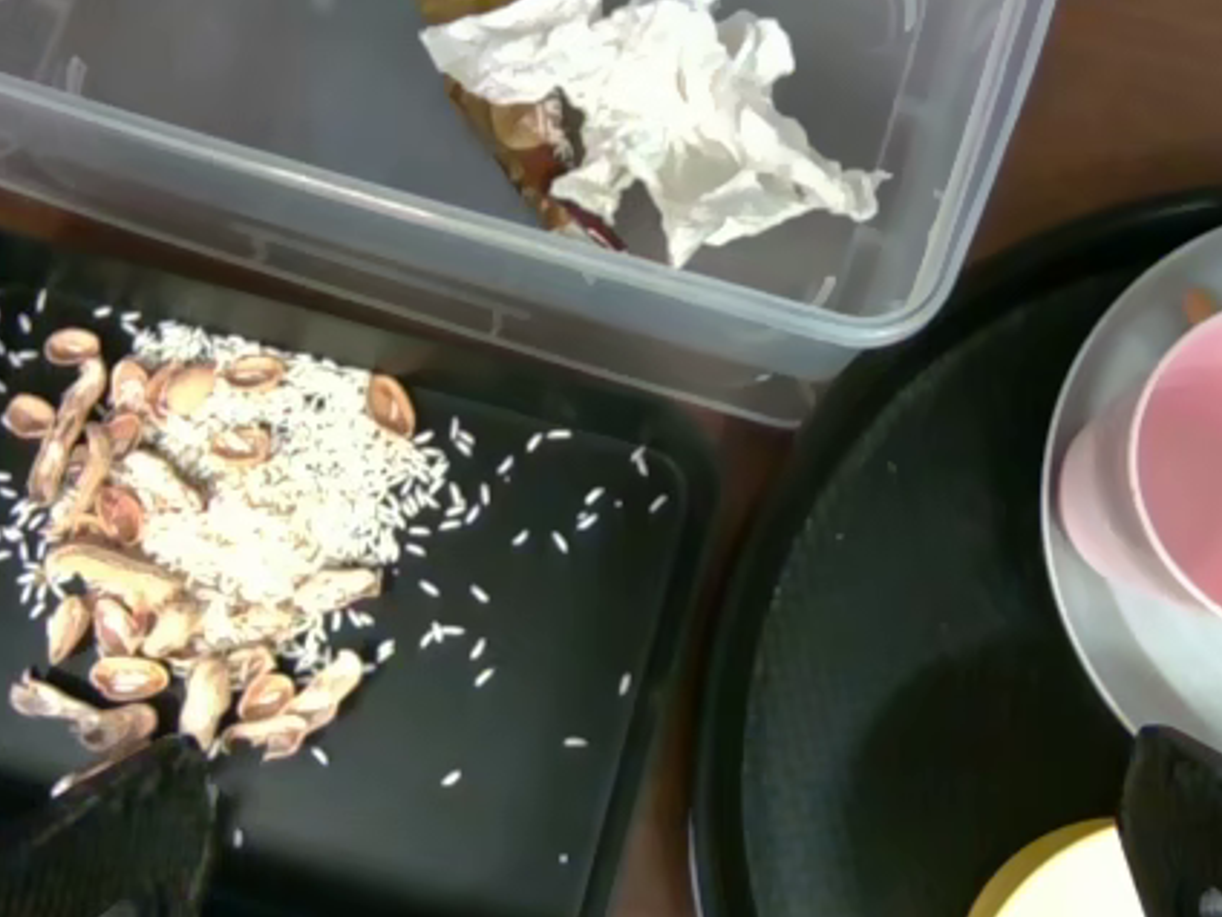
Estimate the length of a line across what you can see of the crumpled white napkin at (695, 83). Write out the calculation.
Actual span ≈ 8.5 cm
Edges: (558, 200), (774, 17)
Span in pixels = √((774 - 558)² + (200 - 17)²) = 283 px
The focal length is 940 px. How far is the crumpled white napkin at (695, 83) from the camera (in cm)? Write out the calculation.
Depth = focal length × actual span / span in pixels = 940 × 8.5 / 283 = 28.2 cm
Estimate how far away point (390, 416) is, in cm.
30.4
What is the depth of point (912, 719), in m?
0.284
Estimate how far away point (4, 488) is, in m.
0.305
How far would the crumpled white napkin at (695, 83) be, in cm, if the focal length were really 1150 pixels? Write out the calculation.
Depth = focal length × actual span / span in pixels = 1150 × 8.5 / 283 = 34.5 cm
